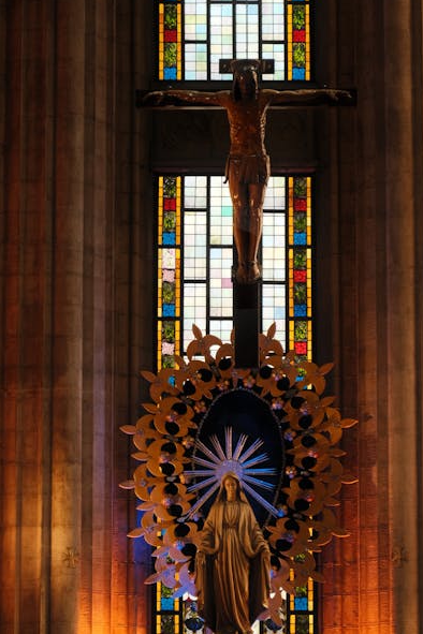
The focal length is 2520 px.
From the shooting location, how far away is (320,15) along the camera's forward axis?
3202 cm

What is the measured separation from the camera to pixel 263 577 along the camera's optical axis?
92.3ft

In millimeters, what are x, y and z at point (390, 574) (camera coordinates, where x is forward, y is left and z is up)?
(29463, -2091, -3014)

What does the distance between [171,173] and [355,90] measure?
3269mm

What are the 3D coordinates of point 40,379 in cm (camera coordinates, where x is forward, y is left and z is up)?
(2976, 202, -73)

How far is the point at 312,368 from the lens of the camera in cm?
2943

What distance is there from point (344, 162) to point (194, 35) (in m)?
2.57

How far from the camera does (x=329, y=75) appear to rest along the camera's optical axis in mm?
31779

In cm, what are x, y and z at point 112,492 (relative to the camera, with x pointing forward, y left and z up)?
(3050, 120, -213)

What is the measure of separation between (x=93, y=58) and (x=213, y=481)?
5605mm

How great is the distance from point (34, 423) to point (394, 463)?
4.27m

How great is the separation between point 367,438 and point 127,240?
3.94 meters

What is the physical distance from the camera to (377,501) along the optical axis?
29.8 metres

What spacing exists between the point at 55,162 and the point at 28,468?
3.70 m

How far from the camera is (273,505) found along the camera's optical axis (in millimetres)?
29042

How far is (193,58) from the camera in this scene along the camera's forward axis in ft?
106

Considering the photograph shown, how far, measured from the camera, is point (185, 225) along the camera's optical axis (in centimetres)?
3167

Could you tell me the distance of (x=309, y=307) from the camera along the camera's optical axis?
3148 centimetres
